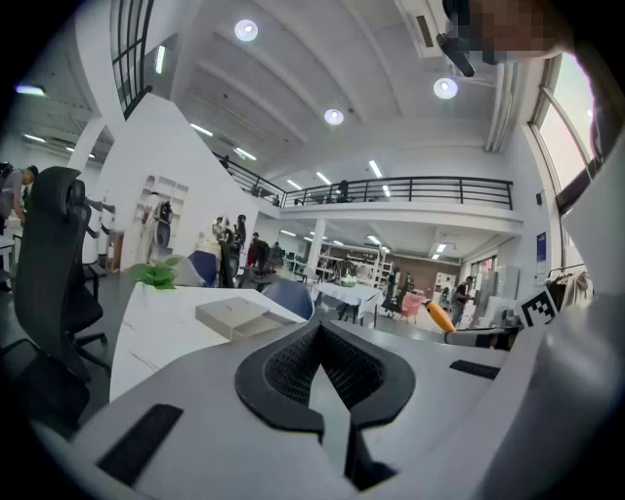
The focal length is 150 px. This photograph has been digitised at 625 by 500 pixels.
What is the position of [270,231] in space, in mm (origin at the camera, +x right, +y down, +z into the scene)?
(-1804, -694, 5865)

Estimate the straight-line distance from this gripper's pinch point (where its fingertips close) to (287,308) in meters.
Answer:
1.091

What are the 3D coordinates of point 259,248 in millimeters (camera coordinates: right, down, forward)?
(-1304, -8, 3320)

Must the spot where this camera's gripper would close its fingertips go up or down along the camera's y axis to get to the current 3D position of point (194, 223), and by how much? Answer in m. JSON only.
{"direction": "up", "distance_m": 0.609}

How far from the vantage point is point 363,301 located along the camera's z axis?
1.545 m

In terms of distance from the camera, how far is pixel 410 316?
3.662 meters

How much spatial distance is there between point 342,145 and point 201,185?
4.875m

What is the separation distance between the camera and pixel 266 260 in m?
3.359

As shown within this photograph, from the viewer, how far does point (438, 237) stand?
147.20 inches

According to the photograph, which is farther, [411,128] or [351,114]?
[351,114]

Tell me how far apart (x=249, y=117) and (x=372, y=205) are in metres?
5.421

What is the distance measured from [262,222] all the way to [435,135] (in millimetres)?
6493

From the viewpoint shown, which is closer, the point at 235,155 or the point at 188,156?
the point at 188,156

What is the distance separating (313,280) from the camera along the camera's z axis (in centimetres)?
367.7

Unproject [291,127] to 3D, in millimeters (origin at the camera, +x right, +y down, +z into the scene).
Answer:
(-887, -4562, 4584)

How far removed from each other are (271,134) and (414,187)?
5.536 m

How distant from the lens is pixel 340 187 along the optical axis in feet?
15.083

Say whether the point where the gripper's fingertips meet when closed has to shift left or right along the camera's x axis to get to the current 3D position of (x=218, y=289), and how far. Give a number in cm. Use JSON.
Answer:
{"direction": "left", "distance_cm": 57.3}

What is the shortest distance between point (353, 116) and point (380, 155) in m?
1.619

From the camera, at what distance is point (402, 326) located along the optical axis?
292.3 centimetres

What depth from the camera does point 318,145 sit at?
5285mm

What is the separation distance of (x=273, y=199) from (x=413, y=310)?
6.079 meters

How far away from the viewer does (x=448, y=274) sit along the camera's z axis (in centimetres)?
489.9

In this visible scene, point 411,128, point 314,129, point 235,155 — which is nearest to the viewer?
point 411,128

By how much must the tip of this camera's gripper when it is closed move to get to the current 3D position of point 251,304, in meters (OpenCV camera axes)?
(-0.288, 0.190, 0.487)

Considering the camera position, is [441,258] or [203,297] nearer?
[203,297]

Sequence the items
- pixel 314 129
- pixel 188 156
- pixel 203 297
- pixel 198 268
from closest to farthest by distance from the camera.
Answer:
1. pixel 203 297
2. pixel 198 268
3. pixel 188 156
4. pixel 314 129
